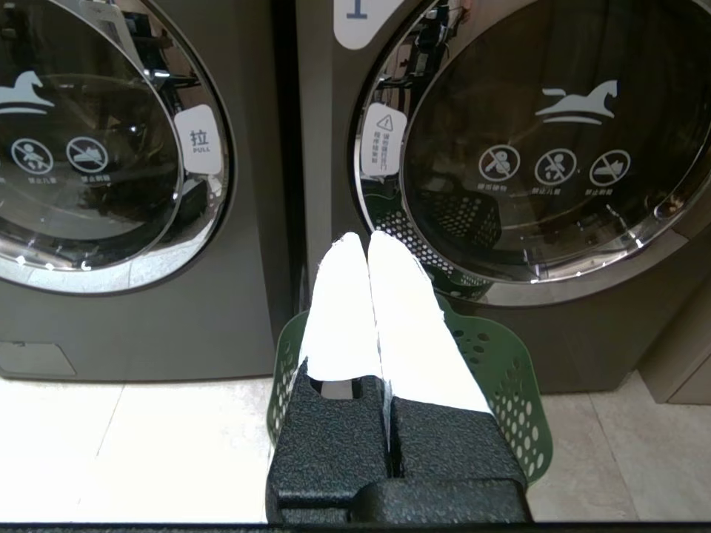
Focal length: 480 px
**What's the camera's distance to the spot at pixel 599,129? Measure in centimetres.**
~63 centimetres.

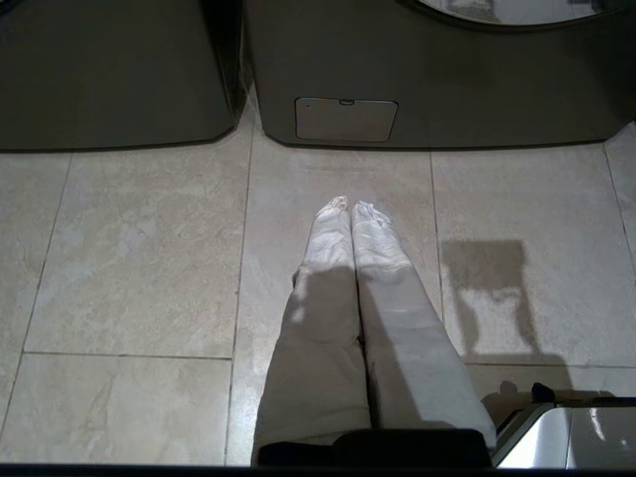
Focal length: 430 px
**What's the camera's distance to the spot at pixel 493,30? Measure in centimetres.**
~54 centimetres.

